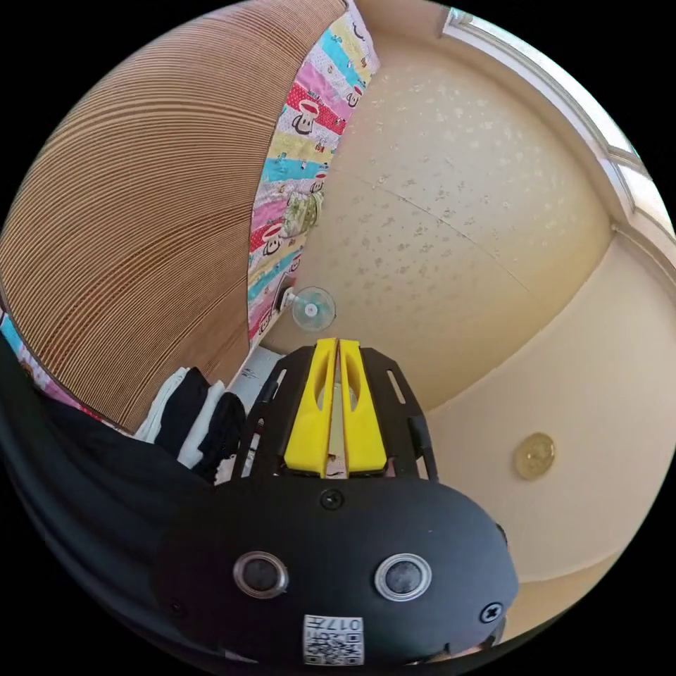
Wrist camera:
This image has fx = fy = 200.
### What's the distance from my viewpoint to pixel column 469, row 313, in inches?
55 inches from the camera.

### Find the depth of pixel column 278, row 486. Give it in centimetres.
Depth: 5 centimetres.

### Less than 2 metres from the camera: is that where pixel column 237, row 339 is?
Yes.

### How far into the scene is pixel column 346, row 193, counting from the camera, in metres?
Depth: 1.02 metres.

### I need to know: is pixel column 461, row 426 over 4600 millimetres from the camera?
No.

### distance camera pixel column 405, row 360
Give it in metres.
Roughly 1.93 metres.

